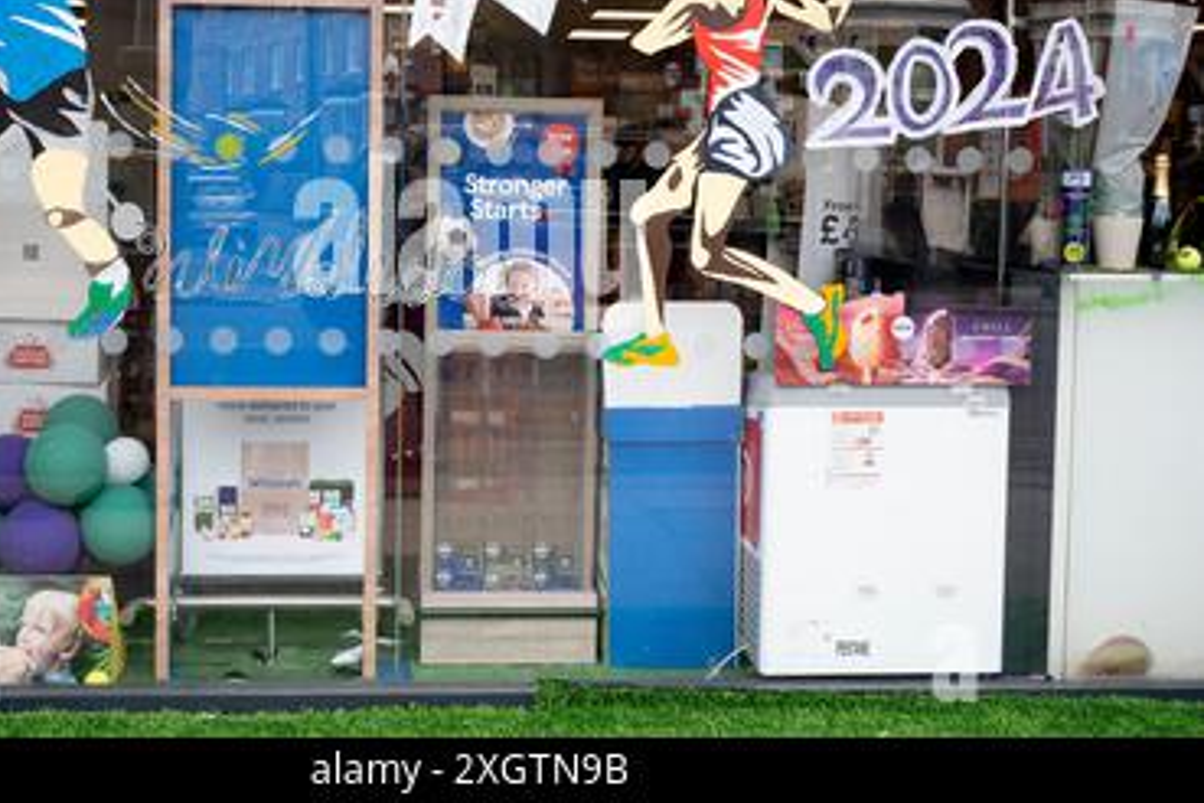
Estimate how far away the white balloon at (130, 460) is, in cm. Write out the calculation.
Edges: (127, 436), (127, 485)
Physical size ≈ 14.2 cm
Size in pixels = 485 - 436 = 49 px
Focal length ≈ 1600 px
Depth = focal length * physical size / size in pixels = 1600 * 14.2 / 49 = 463.7 cm
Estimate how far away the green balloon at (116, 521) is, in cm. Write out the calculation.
Edges: (116, 485), (116, 568)
Physical size ≈ 23.5 cm
Size in pixels = 568 - 485 = 83 px
Depth = focal length * physical size / size in pixels = 1600 * 23.5 / 83 = 453.0 cm
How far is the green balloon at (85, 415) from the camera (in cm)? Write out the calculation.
Edges: (46, 414), (118, 433)
Physical size ≈ 22.0 cm
Size in pixels = sqrt((118 - 46)^2 + (433 - 414)^2) = 74 px
Depth = focal length * physical size / size in pixels = 1600 * 22.0 / 74 = 475.7 cm
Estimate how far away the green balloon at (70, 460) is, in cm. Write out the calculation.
Edges: (65, 423), (65, 507)
Physical size ≈ 24.1 cm
Size in pixels = 507 - 423 = 84 px
Depth = focal length * physical size / size in pixels = 1600 * 24.1 / 84 = 459.0 cm
